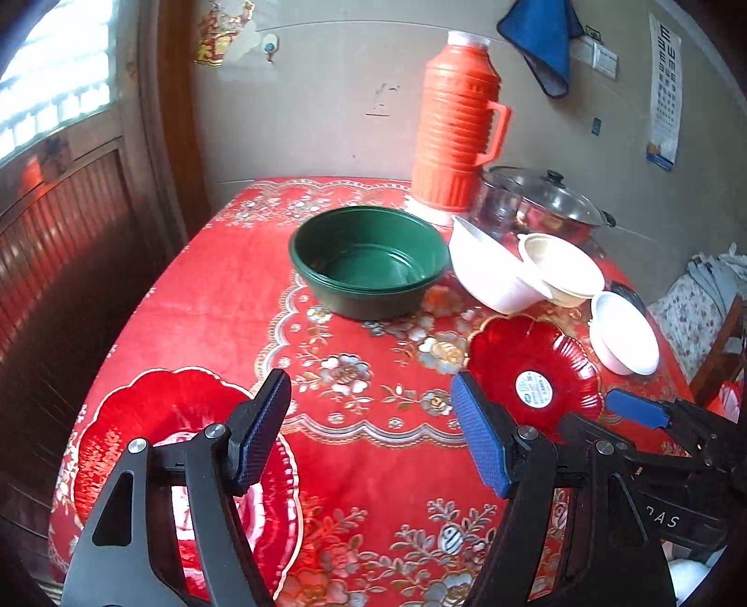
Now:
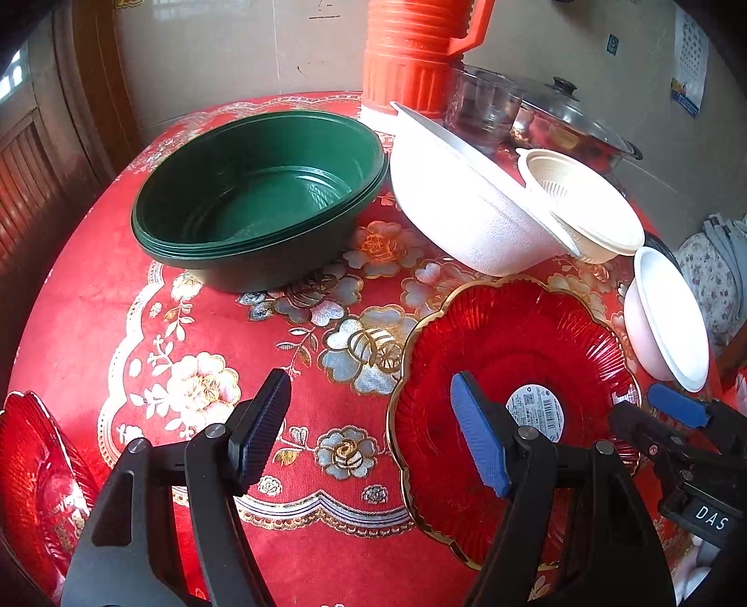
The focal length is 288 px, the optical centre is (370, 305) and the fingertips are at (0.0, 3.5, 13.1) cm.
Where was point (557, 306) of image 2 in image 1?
[542, 330]
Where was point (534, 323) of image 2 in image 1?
[530, 340]
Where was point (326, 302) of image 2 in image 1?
[416, 328]
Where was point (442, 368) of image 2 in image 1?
[481, 361]
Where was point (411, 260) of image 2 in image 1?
[458, 308]
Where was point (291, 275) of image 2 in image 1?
[393, 313]
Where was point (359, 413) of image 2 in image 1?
[441, 383]
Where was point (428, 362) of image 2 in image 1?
[473, 358]
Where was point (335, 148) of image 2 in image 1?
[414, 239]
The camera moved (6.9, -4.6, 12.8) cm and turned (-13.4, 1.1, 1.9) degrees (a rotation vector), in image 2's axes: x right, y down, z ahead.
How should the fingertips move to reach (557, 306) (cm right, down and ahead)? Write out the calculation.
Match in image 1: (542, 330)
Lens distortion: too large to triangulate
Depth by eye ≈ 15.6 cm
Right of the camera ≈ 11.9 cm
Down from the camera ≈ 0.0 cm
Offset = (right, down, depth) - fingertips = (11.9, 0.0, 15.6) - (0.0, 3.5, 13.1) = (11.9, -3.5, 2.5) cm
Between the fingers? no
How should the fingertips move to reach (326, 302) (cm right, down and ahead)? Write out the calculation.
Match in image 1: (416, 328)
Lens distortion: small
Corrected for the turn = (416, 328) rotated by (13.4, -1.1, -1.9) degrees = (410, 259)
Parallax in x = 410 - 326 = 84 px
Pixels from centre = 410 - 370 = 40 px
Depth = (focal length × move right - pixels from centre × move ahead) / parallax = (288 × 6.9 - 40 × 12.8) / 84 = (1987.2 - 512) / 84 = 1475.2 / 84 = 17.6 cm
Right of the camera = (x - centre x) × depth / focal length = (326 - 370) × 17.6 / 288 = -2.7 cm
Down from the camera = (y - centre y) × depth / focal length = (302 - 305) × 17.6 / 288 = -0.2 cm
Offset = (right, down, depth) - fingertips = (-2.7, -0.2, 17.6) - (0.0, 3.5, 13.1) = (-2.7, -3.7, 4.5) cm
Between the fingers? no
